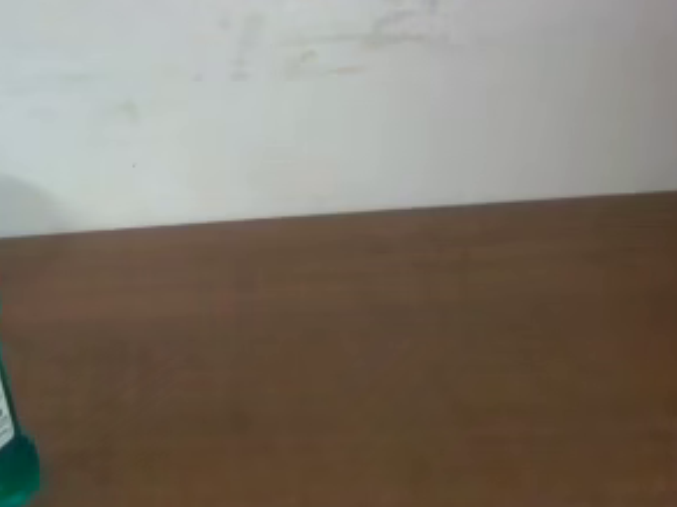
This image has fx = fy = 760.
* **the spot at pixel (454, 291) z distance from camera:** 51.8 cm
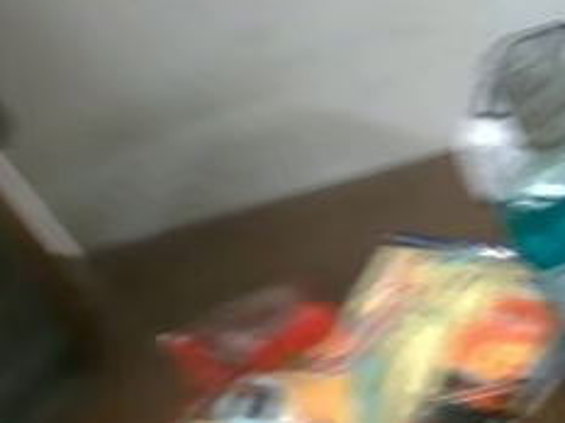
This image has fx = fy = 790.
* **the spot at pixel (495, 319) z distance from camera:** 40.5 cm
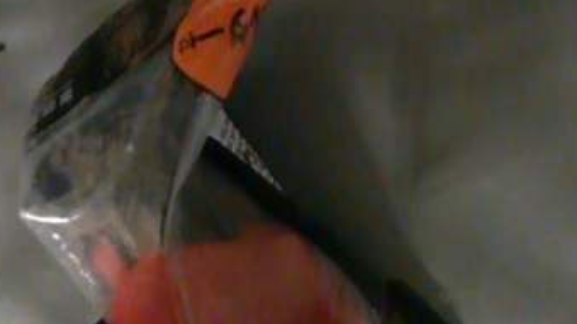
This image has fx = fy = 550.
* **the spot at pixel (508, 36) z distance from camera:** 10.8 cm
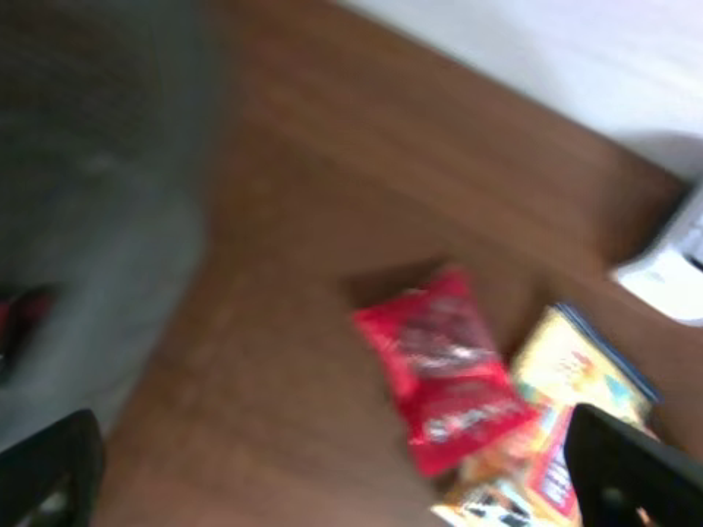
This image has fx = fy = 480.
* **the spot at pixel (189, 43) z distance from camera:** 45.1 cm
